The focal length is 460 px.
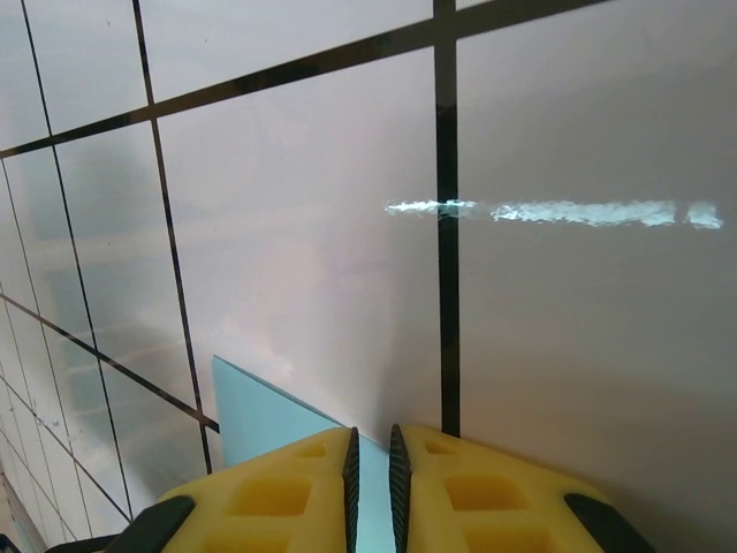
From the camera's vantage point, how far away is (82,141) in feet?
0.571

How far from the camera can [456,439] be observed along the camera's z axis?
0.081 meters

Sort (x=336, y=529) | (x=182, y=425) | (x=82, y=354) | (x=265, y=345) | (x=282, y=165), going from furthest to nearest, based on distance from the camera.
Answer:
(x=82, y=354) → (x=182, y=425) → (x=265, y=345) → (x=282, y=165) → (x=336, y=529)

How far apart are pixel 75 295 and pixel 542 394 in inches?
9.11

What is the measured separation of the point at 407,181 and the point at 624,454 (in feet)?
0.176

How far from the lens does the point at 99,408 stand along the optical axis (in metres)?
0.239

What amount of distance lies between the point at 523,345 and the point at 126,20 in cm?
14.1

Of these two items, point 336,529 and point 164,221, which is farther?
point 164,221

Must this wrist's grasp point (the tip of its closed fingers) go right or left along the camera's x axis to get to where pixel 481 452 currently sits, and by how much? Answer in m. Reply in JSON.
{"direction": "right", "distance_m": 0.017}

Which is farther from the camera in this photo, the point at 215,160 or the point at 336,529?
the point at 215,160

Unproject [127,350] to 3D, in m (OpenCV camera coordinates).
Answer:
(-0.102, 0.029, 0.191)

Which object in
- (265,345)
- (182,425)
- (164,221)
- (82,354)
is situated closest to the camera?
(265,345)

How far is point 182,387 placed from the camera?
162 millimetres

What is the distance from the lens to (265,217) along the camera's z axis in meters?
0.107

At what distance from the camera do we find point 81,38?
0.154m

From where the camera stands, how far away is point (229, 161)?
0.112m

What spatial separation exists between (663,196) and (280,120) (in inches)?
2.87

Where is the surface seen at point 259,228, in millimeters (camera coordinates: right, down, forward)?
(-26, -13, 110)

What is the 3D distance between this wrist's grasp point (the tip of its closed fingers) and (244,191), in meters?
0.067

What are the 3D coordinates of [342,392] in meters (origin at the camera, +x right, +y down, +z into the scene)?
(-0.006, 0.025, 0.103)

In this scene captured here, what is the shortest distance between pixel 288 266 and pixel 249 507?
0.052 meters

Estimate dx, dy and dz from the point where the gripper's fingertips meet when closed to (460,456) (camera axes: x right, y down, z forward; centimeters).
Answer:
(1.3, -0.6, -1.9)

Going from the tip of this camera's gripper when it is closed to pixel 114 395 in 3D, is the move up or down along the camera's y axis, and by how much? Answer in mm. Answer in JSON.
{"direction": "down", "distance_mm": 21}

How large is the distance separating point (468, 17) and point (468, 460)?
0.068m

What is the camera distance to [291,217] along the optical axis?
0.101 metres

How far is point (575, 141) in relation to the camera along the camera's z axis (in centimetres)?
6.0

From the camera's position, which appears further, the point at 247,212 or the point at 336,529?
the point at 247,212
